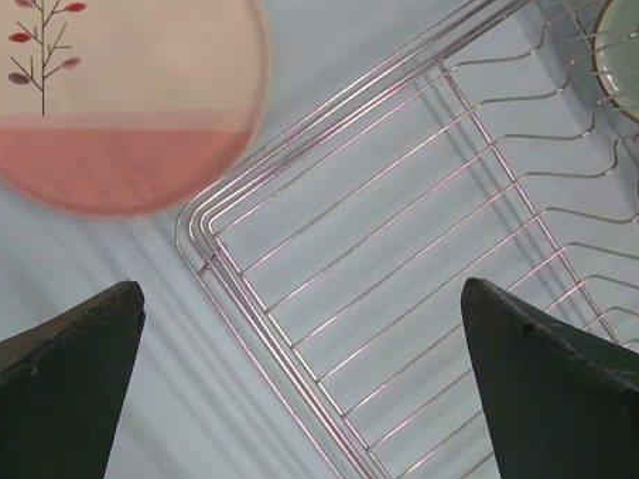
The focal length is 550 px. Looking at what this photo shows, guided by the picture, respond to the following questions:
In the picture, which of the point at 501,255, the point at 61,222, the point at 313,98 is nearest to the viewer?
the point at 61,222

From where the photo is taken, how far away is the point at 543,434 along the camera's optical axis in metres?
0.100

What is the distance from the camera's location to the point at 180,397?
0.375 m

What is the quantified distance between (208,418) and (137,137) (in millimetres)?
196

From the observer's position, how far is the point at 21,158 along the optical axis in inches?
13.65

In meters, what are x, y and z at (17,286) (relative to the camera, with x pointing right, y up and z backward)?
(-0.196, -0.030, -0.353)

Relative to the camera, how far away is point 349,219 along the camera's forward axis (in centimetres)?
39.5

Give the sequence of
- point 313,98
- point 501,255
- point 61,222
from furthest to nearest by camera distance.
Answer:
point 501,255 > point 313,98 > point 61,222

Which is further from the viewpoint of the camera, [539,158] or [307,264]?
[539,158]

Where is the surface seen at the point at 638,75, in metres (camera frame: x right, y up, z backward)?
(0.219, 0.113, -0.379)

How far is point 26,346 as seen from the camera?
9.7 cm

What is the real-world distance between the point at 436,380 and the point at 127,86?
0.300 meters

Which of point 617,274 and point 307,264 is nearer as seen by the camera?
point 307,264

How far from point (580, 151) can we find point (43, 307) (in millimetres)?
405

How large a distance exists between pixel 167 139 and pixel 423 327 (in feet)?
0.737

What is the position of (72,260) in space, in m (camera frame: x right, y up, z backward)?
(-0.162, -0.014, -0.359)

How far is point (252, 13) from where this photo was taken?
1.214 ft

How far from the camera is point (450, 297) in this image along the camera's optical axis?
16.19 inches

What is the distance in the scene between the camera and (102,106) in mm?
356

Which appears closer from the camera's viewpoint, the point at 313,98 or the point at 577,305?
the point at 313,98

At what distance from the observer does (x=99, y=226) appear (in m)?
0.361

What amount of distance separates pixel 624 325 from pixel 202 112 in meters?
0.361
